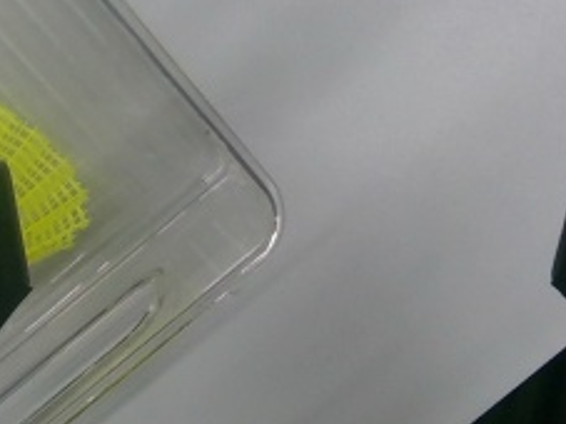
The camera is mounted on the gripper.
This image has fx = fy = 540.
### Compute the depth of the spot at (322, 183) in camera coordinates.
7.1 inches

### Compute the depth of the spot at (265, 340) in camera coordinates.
7.6 inches

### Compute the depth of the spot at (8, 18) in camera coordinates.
5.8 inches

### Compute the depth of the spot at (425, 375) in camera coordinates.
8.3 inches

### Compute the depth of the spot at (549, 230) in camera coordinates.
8.0 inches

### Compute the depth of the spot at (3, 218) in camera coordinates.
3.3 inches

